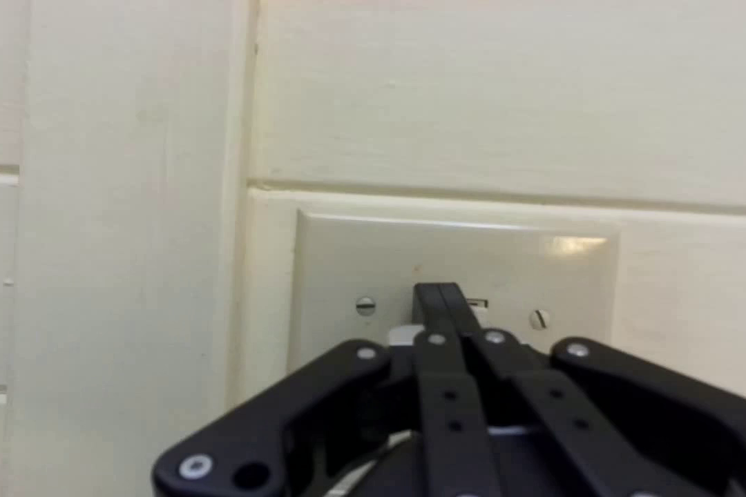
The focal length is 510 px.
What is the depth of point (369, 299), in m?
0.175
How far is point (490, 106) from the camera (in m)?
0.176
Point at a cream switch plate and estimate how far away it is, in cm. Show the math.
Location: (525, 266)
Opposite edges: (294, 289), (611, 303)
Size in pixels = sqrt((611 - 294)^2 + (303 - 289)^2) = 317 px
Real size ≈ 10.9 cm
Depth = focal length * real size / size in pixels = 510 * 10.9 / 317 = 17.5 cm
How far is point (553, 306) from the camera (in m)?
0.172
